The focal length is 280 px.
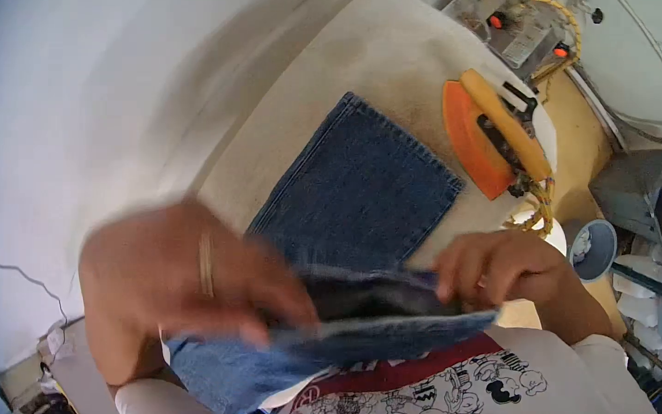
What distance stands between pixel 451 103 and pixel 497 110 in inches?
4.44

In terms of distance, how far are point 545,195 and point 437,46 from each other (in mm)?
297

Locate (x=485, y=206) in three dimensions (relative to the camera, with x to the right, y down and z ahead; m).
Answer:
(0.243, 0.000, 0.402)

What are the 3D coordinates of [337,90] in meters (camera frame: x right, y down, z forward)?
(0.007, -0.193, 0.442)

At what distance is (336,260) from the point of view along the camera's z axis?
0.48 meters

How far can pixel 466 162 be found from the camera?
0.40 metres

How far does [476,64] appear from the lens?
378mm

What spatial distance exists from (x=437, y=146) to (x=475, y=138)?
0.06 metres

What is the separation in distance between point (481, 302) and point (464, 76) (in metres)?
0.27

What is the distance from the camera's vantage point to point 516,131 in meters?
0.28

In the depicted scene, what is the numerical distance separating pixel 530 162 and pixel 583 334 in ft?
0.74

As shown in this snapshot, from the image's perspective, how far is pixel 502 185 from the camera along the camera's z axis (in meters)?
0.38

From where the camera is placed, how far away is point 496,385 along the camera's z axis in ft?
0.56

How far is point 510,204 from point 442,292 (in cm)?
29.9

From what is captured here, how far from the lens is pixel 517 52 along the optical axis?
1.205 feet

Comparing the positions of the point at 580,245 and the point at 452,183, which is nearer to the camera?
the point at 452,183

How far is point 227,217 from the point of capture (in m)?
0.52

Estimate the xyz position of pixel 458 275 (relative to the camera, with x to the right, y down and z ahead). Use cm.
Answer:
(8.9, 5.0, 18.2)

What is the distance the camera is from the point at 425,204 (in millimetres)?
424
